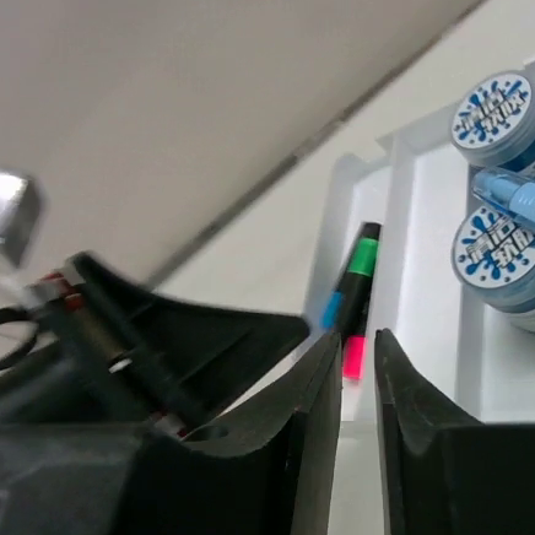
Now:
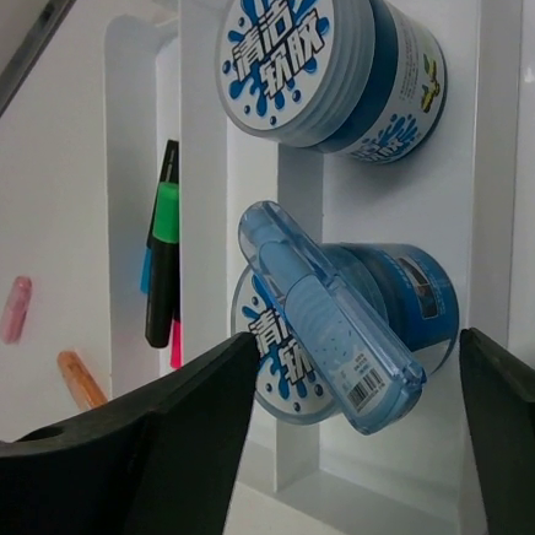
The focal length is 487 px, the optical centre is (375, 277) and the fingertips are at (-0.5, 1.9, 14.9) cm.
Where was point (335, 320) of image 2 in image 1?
out of view
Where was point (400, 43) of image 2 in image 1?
out of view
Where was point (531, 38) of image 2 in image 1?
out of view
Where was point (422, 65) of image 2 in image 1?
out of view
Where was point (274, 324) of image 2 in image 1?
[488, 240]
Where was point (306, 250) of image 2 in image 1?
[521, 177]
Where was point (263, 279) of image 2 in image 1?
[490, 200]
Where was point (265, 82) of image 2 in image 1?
[485, 126]
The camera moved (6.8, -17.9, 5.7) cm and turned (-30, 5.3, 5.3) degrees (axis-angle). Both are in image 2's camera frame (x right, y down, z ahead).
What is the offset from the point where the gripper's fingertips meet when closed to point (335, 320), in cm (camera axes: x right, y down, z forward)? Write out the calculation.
In image 1: out of view, so can't triangulate
Depth ≈ 13.9 cm
Right of the camera = (x - centre x) * depth / focal length = (335 - 375) * 13.9 / 487 = -1.1 cm
Down from the camera = (y - centre y) * depth / focal length = (320 - 277) * 13.9 / 487 = 1.2 cm
Offset = (right, down, depth) - fingertips = (-1.1, 1.2, 13.9) - (-0.5, 1.9, 14.9) = (-0.6, -0.7, -1.0) cm
Between the fingers? maybe
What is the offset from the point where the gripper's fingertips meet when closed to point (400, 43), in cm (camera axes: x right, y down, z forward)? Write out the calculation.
In image 1: out of view, so can't triangulate
Depth ≈ 17.4 cm
Right of the camera = (x - centre x) * depth / focal length = (400 - 375) * 17.4 / 487 = 0.9 cm
Down from the camera = (y - centre y) * depth / focal length = (43 - 277) * 17.4 / 487 = -8.4 cm
Offset = (right, down, depth) - fingertips = (0.9, -8.4, 17.4) - (-0.5, 1.9, 14.9) = (1.4, -10.3, 2.5) cm
Between the fingers? no
